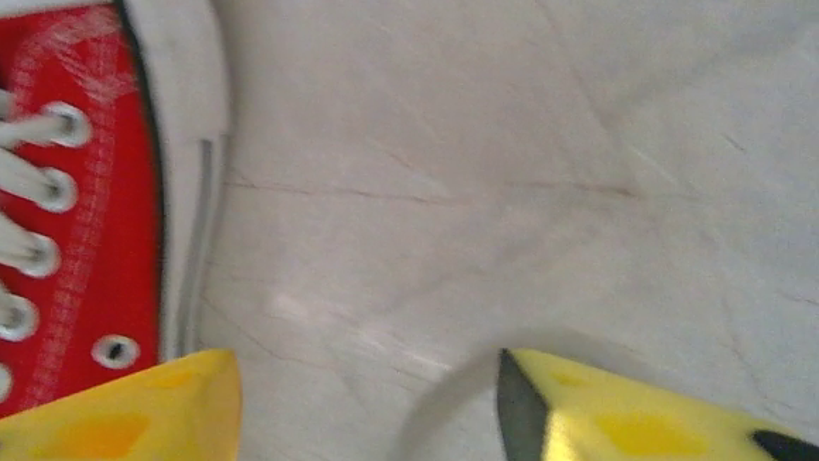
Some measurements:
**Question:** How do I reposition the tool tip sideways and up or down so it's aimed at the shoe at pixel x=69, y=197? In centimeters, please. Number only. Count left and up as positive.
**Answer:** +6.7, +1.2

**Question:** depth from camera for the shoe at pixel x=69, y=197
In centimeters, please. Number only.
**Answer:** 12.5

